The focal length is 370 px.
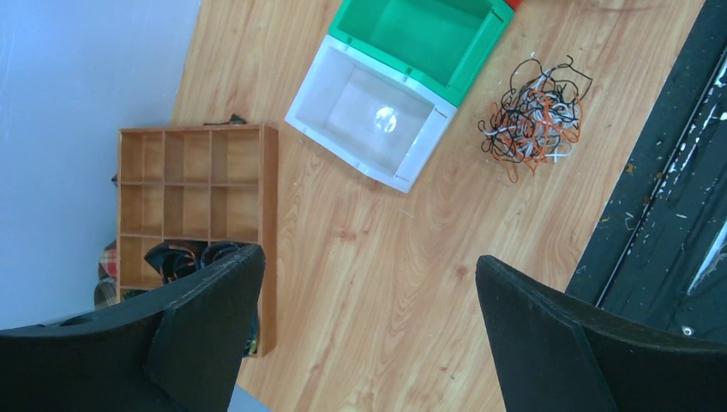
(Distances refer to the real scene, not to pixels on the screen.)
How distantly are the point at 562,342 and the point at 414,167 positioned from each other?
38.7 cm

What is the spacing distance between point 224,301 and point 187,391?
27 mm

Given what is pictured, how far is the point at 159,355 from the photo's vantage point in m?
0.08

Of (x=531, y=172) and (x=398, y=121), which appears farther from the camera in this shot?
(x=398, y=121)

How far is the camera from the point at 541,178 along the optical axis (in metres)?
0.43

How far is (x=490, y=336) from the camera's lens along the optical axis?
5.01 inches

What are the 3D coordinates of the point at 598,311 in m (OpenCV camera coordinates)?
(0.055, 0.024, 0.089)

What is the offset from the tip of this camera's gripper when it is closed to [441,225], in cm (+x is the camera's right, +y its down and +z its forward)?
(9.3, 0.1, 33.3)

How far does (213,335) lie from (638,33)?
49.4cm

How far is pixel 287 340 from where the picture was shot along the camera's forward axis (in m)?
0.58

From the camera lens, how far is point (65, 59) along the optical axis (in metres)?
0.52

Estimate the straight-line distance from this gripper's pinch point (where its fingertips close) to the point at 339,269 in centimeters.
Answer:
40.3

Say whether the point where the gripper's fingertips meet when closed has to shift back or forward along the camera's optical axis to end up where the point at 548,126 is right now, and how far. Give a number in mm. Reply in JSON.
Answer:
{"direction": "forward", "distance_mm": 230}

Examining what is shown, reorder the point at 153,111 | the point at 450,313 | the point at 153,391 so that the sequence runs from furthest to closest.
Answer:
the point at 153,111, the point at 450,313, the point at 153,391

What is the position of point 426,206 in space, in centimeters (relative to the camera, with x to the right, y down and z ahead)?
(7.4, -0.5, 49.0)

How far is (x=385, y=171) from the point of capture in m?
0.47

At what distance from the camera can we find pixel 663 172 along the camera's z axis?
38.7cm

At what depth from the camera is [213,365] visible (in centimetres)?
10.5

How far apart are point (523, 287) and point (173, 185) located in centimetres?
60.5

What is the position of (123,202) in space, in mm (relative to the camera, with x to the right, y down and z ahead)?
(-403, -11, 600)

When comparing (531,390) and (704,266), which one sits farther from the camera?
(704,266)

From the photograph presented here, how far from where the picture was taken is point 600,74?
1.335 ft

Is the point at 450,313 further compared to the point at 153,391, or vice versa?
the point at 450,313

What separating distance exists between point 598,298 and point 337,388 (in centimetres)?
37.4

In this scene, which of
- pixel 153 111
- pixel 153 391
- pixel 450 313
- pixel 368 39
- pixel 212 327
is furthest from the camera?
pixel 153 111

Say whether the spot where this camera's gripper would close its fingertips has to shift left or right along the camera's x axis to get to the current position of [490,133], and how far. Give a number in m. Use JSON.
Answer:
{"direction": "right", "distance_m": 0.130}

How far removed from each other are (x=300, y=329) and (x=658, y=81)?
0.56 metres
